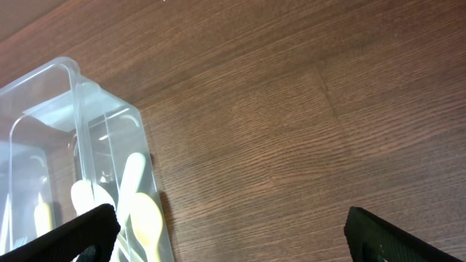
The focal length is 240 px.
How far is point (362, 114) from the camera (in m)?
0.21
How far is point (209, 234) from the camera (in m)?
0.23
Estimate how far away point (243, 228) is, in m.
0.22
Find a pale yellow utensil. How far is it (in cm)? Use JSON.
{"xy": [144, 213], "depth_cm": 23.6}
